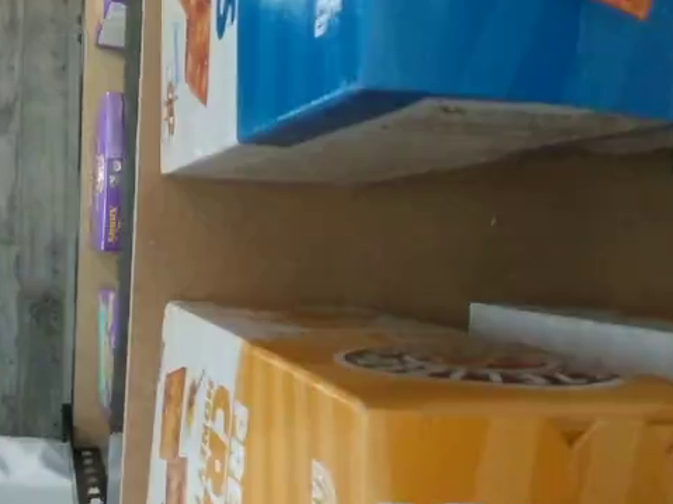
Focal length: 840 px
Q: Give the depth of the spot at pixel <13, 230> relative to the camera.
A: I'd estimate 0.991 meters.
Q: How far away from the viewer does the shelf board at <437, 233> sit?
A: I'd say 0.351 meters.
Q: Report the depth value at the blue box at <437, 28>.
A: Roughly 0.113 meters from the viewpoint.
